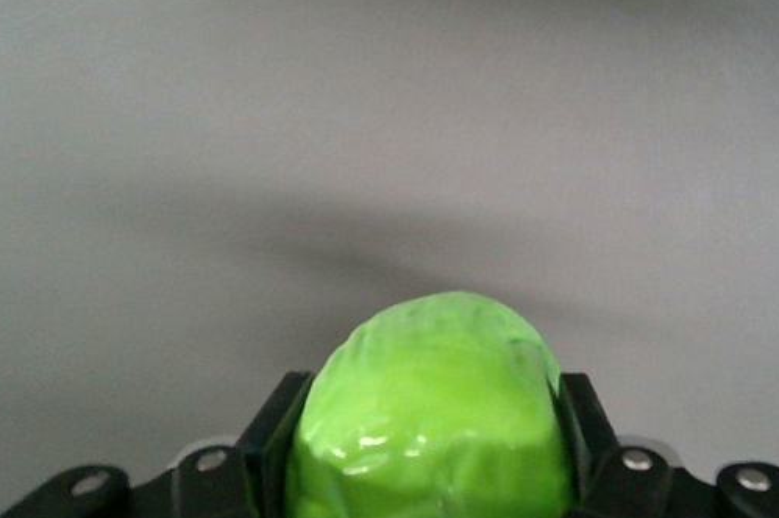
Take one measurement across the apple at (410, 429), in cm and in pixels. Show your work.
Actual span: about 5.5 cm
Endpoints: (295, 429), (561, 429)
Span in the image = 561 - 295 = 266 px
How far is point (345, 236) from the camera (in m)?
0.363
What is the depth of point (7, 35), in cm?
35.8
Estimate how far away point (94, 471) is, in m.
0.107
